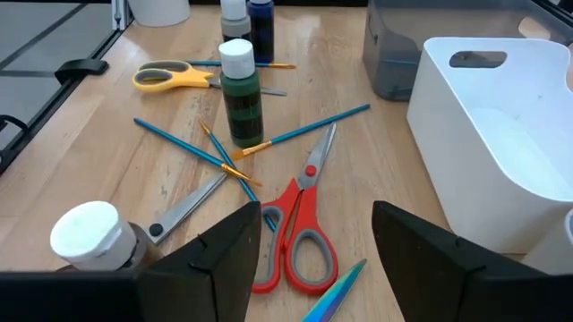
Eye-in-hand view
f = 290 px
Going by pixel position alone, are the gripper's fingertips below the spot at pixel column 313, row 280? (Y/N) N
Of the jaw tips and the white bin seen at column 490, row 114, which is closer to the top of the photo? The white bin seen at column 490, row 114
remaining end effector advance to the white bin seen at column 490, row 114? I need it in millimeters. Approximately 229 millimeters
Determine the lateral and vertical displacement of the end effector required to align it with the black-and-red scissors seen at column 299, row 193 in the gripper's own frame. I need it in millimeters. Right: 1 millimeter, down: 57 millimeters
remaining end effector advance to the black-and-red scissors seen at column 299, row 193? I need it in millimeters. Approximately 127 millimeters
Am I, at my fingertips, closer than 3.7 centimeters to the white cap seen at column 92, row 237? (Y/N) N
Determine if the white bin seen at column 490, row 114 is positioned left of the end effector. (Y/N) N
